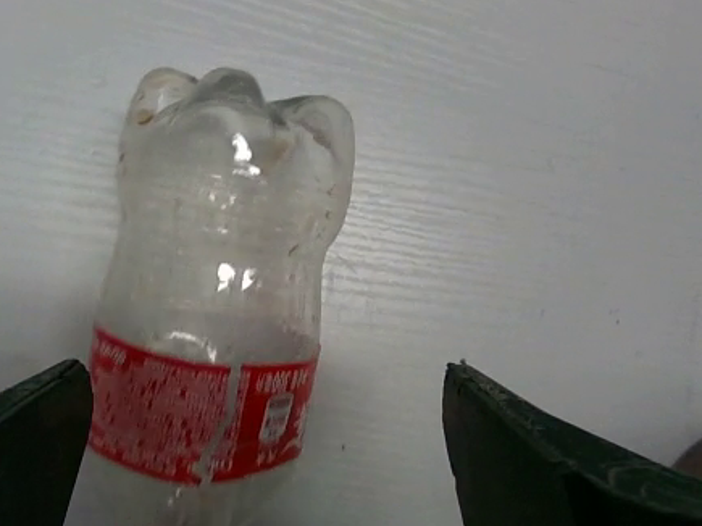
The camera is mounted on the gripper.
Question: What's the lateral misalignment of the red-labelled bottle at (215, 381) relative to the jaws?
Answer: Left 11 mm.

